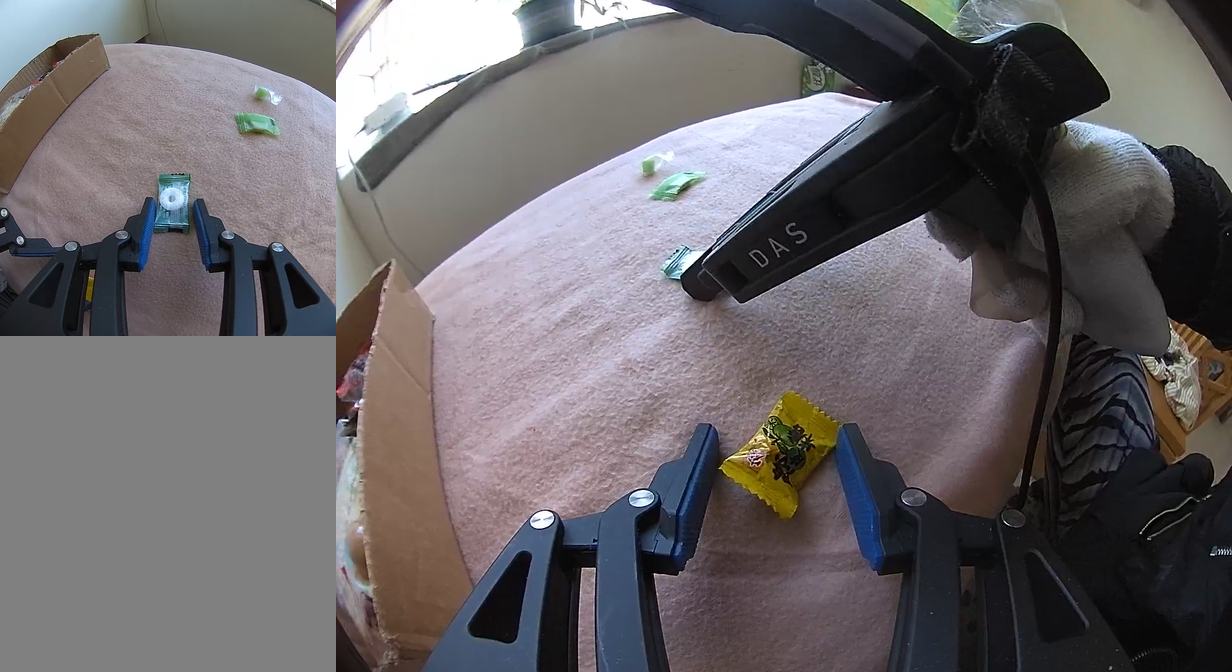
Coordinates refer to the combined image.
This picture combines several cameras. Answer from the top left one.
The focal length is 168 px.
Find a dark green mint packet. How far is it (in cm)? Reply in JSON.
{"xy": [173, 204], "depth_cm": 12.0}
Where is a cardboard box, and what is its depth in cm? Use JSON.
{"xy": [43, 97], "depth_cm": 14.5}
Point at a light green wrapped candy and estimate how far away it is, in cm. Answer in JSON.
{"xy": [257, 124], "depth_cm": 14.8}
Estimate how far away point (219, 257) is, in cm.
6.7
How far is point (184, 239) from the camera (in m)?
0.11
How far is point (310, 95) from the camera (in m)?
0.17
